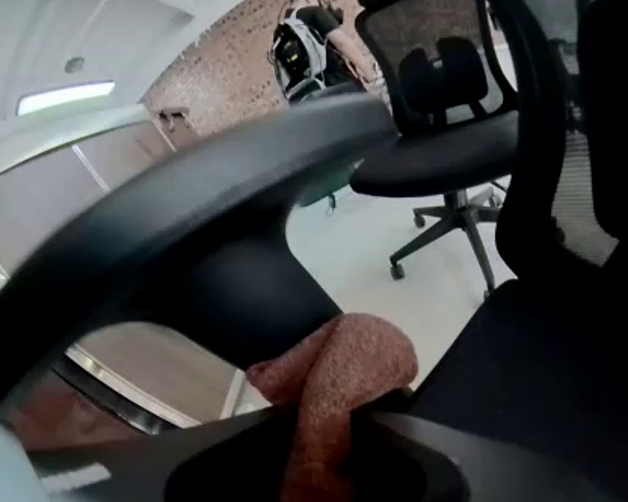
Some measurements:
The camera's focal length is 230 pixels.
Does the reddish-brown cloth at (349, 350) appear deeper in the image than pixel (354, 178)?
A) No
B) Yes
A
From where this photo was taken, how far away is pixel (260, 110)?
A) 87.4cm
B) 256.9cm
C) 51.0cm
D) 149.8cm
B
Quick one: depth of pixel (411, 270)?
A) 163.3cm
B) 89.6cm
B
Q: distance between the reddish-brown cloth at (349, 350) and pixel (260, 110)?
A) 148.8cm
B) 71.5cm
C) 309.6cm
C
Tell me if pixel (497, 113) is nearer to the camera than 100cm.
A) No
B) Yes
B
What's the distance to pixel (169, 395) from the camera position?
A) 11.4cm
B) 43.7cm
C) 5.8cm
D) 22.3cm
B
